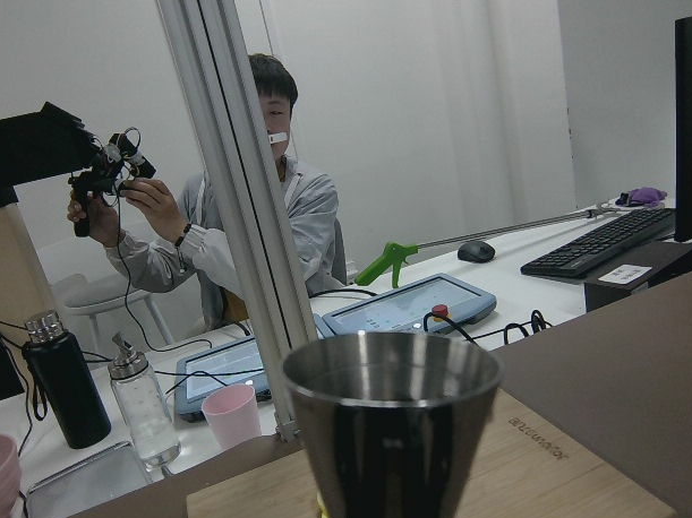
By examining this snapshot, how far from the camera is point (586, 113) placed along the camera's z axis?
2154 mm

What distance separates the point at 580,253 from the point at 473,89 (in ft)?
5.056

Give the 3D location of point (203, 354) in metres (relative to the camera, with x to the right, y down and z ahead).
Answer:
(-0.283, 0.190, 1.041)

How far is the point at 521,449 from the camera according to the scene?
17.90 inches

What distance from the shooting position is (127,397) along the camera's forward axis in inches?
28.24

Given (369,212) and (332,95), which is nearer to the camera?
(332,95)

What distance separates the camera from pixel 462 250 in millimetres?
1332

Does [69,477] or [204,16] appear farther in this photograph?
[69,477]

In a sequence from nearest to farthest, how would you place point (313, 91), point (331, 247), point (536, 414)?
1. point (536, 414)
2. point (331, 247)
3. point (313, 91)

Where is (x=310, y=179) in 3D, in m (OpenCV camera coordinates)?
(-0.088, -0.199, 1.316)

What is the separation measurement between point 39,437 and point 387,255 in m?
0.759

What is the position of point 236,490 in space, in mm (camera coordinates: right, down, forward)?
(-101, 214, 483)

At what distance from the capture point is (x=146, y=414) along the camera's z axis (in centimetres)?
73.6

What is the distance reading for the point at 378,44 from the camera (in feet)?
8.292

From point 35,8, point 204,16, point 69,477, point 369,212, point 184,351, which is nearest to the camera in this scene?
point 204,16

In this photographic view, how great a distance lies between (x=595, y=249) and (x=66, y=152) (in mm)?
1086

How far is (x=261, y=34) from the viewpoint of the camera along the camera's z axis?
7.615 feet

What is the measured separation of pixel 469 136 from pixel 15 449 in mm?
2408

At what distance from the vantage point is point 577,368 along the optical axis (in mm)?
586

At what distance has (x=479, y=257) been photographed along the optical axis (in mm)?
1288

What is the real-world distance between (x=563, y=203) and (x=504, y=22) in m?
0.818

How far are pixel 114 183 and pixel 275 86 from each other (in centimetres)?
44.3

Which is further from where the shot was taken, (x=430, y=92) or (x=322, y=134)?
(x=430, y=92)
